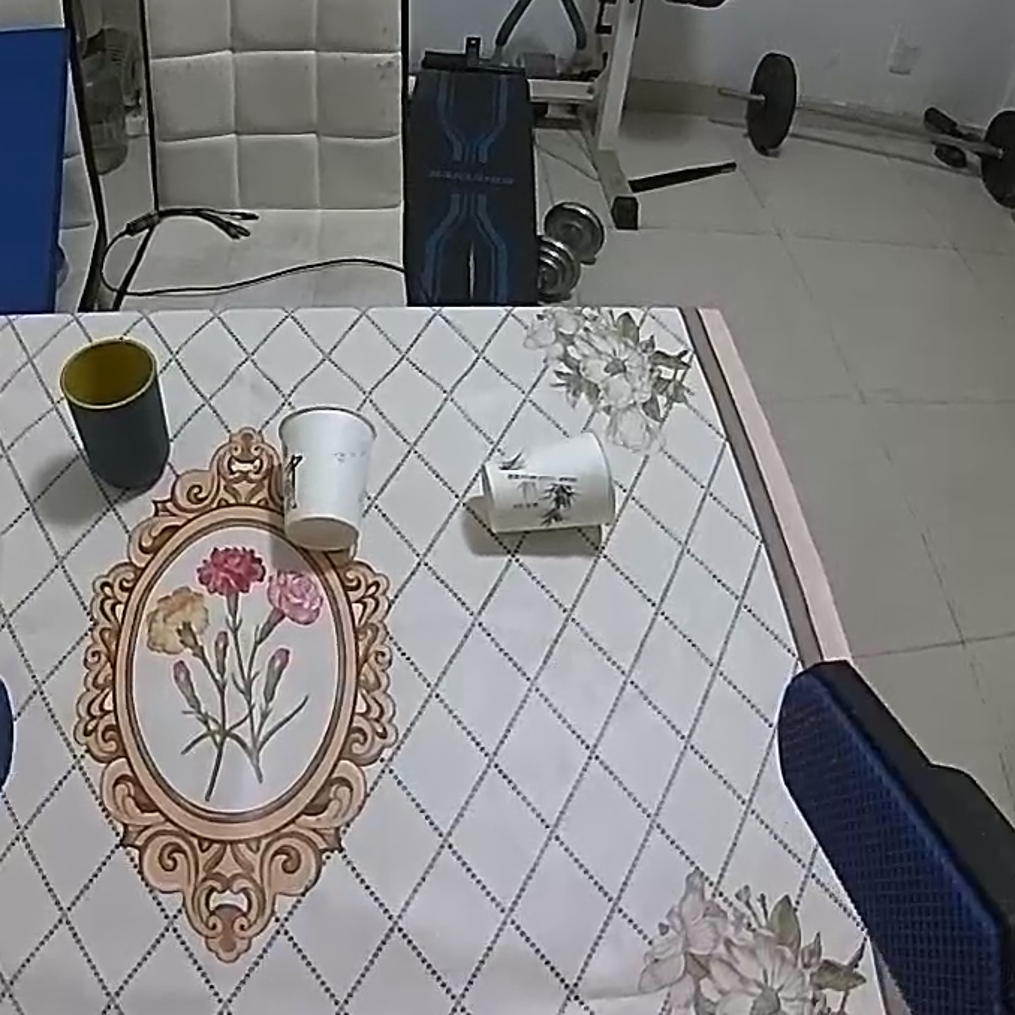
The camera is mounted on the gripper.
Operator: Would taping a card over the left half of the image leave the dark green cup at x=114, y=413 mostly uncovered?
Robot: no
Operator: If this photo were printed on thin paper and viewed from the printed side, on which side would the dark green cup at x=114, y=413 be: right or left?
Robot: left
